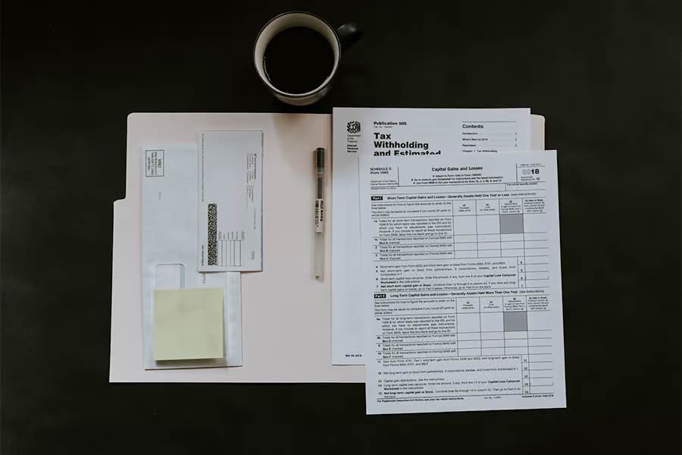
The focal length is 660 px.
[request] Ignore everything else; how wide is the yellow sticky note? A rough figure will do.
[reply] 8 centimetres
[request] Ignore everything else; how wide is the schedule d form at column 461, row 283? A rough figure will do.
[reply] 21 centimetres
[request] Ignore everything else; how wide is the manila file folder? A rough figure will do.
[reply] 47 centimetres
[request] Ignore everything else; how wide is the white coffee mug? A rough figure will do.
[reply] 9 centimetres
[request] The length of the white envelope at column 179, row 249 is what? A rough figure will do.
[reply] 24 centimetres
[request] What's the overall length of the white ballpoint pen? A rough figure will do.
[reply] 14 centimetres
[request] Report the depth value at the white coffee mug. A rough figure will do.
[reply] 70 centimetres
